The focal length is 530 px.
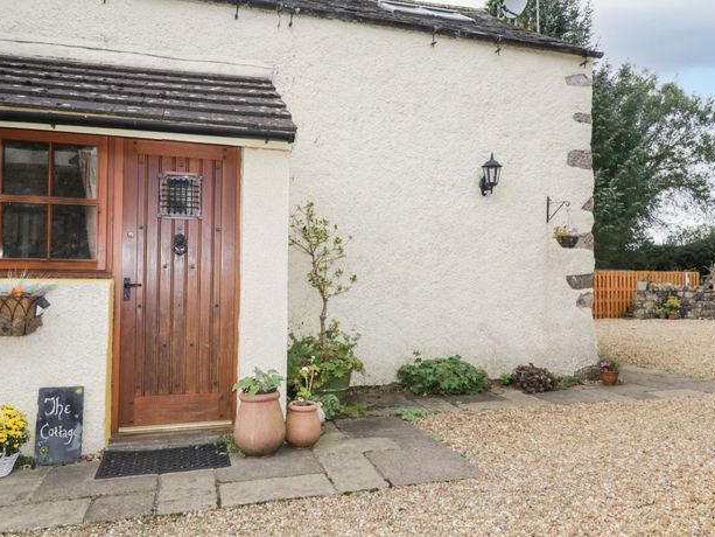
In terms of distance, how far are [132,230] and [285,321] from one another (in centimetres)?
147

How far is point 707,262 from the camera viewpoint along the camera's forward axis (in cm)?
1897

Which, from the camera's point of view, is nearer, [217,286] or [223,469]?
[223,469]

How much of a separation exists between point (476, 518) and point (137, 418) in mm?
2885

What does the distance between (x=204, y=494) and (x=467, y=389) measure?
344cm

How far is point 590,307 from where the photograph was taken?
6.67m

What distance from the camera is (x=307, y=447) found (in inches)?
165

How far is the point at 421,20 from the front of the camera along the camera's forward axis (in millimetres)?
6553

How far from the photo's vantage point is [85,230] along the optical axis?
431 centimetres

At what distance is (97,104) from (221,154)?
1002 millimetres

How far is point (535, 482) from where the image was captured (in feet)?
11.5

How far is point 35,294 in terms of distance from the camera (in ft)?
12.6

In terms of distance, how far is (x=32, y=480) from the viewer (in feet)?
11.9

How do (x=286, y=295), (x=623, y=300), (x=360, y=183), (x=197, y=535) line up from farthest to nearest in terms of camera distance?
(x=623, y=300), (x=360, y=183), (x=286, y=295), (x=197, y=535)

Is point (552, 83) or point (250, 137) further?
point (552, 83)

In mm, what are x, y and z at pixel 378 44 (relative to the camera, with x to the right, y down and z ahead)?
(250, -2608, 6155)

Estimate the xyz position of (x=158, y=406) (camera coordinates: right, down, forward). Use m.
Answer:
(-1.66, 1.15, 4.47)

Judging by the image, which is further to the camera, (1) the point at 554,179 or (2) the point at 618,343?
(2) the point at 618,343

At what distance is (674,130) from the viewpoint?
86.4 ft

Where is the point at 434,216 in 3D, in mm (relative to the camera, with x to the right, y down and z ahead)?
(918, -616, 6232)

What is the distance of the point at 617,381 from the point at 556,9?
1268 cm

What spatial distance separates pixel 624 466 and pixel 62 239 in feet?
15.1

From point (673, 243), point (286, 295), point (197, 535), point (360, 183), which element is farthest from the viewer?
point (673, 243)
